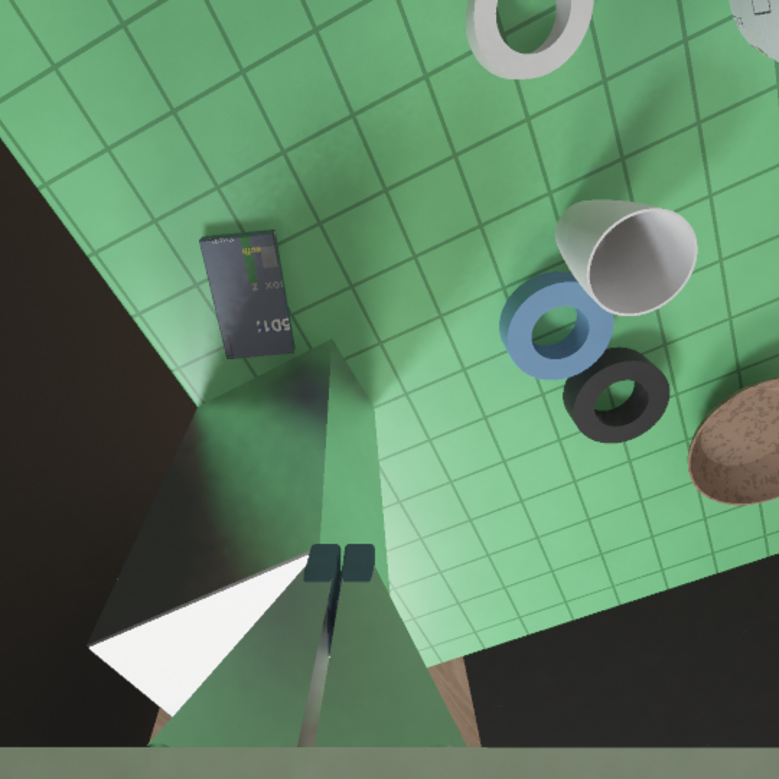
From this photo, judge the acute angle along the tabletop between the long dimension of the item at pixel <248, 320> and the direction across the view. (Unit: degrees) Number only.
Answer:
86
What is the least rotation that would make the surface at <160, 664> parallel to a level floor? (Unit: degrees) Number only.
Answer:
0
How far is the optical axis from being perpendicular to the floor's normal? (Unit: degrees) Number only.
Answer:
61
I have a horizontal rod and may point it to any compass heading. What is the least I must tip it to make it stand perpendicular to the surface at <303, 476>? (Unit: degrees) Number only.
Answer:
0
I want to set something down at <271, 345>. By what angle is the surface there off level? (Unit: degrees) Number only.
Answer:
0
